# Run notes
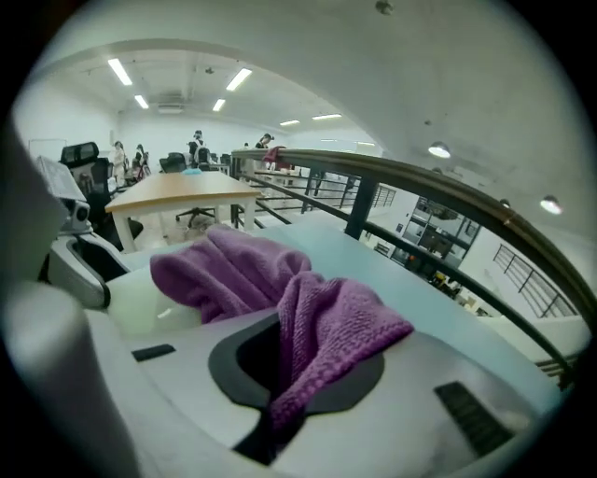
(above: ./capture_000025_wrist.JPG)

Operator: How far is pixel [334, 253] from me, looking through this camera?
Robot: The camera is 12.6 inches from pixel [334, 253].
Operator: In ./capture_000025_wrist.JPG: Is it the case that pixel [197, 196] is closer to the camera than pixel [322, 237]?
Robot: no
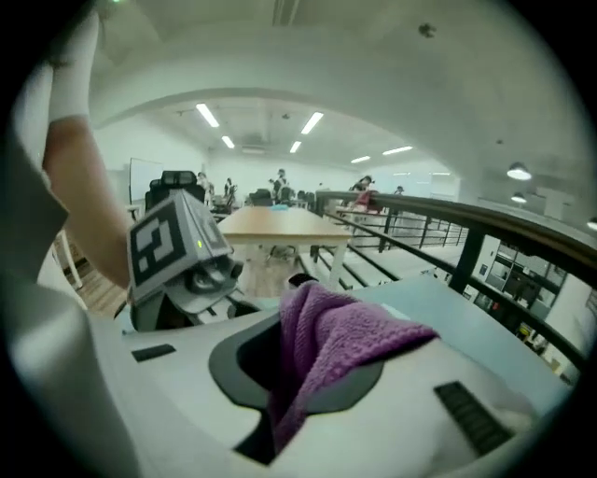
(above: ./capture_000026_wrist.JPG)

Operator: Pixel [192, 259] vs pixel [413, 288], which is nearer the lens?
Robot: Closer: pixel [192, 259]
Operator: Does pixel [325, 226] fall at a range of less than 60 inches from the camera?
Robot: yes
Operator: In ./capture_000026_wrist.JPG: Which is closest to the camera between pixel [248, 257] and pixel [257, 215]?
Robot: Pixel [257, 215] is nearer the lens.
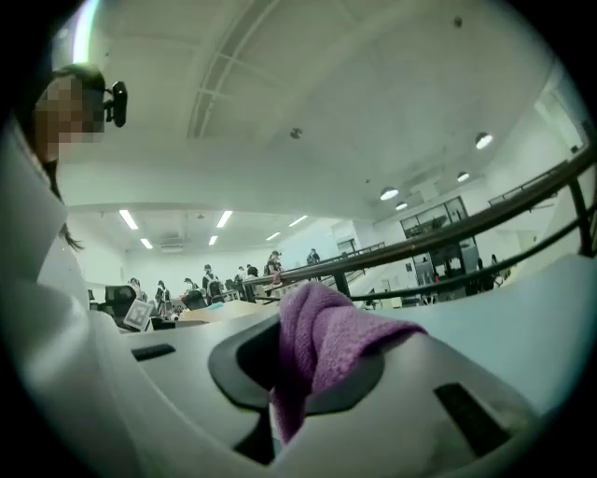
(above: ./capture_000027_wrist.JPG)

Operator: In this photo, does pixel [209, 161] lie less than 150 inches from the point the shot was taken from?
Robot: yes
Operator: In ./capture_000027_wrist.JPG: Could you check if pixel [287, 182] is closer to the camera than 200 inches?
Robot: yes
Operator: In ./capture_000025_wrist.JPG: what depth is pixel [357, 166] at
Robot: That's 18.0 inches.
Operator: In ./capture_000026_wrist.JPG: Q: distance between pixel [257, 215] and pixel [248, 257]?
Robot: Just about 42.2 inches.
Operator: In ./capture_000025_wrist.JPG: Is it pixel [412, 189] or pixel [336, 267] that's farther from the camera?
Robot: It's pixel [412, 189].
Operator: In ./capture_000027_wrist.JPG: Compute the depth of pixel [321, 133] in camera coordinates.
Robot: Around 87.6 inches.
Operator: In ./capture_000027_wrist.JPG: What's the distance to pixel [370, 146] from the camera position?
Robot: Pixel [370, 146] sits about 100.7 inches away.
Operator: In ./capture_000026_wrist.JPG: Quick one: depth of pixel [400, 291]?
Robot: 11.4 inches.
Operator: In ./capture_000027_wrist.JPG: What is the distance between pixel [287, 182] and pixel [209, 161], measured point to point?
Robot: About 58.3 inches.
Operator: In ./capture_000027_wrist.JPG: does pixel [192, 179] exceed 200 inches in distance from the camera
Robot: no
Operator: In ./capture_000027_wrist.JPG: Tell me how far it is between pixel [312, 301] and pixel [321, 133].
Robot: Around 113.8 inches, point to point.
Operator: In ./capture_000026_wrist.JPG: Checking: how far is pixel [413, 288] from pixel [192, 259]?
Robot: About 18.0 inches apart.
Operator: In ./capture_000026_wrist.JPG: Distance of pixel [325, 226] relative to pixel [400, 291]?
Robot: I get 27.8 inches.
